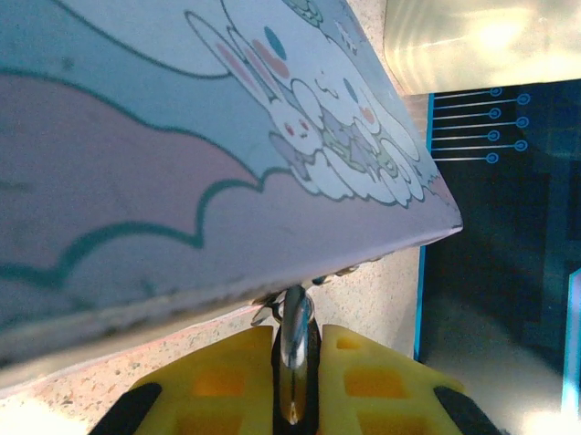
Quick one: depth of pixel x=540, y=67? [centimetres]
approx. 35.9 centimetres
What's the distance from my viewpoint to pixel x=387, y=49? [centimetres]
approx. 39.5 centimetres
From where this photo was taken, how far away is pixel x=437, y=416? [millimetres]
approx. 56 millimetres
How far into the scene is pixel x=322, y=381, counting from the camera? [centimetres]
approx. 6.6 centimetres
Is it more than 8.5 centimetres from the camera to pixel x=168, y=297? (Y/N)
N
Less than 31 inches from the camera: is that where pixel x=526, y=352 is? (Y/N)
Y
